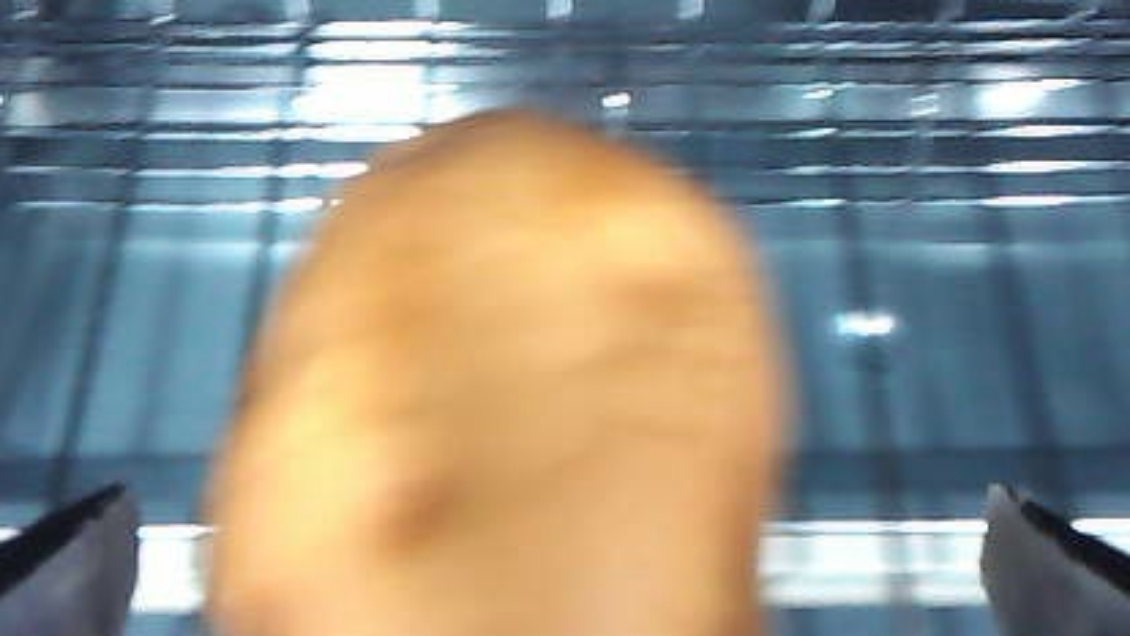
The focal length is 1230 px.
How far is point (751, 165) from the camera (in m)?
0.251
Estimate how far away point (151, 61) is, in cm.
25.3
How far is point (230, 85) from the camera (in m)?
0.253
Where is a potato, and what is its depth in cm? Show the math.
Location: (511, 503)
Edges: (212, 489), (761, 541)
Apparent size = √((761 − 212)² + (541 − 489)²) = 551 px
Real size ≈ 6.5 cm
Depth = focal length × real size ÷ apparent size = 1230 × 6.5 ÷ 551 = 14.5 cm
